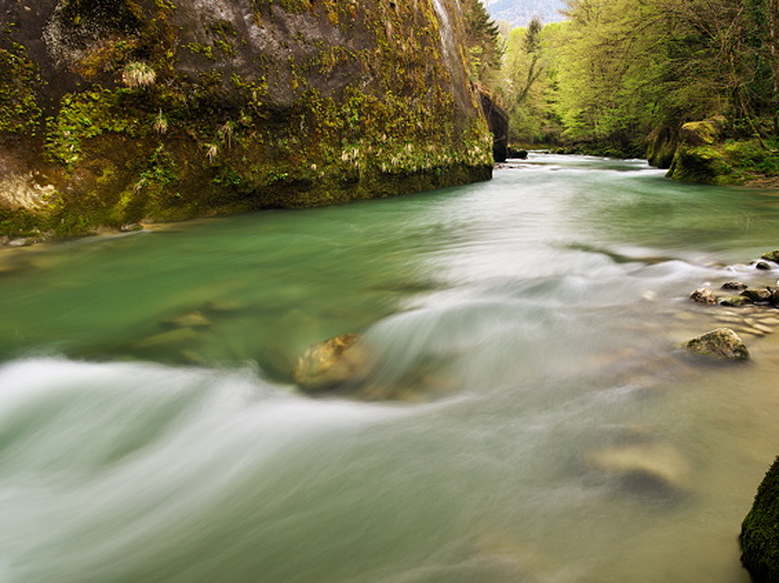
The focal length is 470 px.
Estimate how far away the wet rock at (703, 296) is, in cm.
415.2
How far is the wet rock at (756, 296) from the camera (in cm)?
397.1
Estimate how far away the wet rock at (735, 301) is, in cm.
399.0
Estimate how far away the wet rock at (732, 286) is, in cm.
443.8
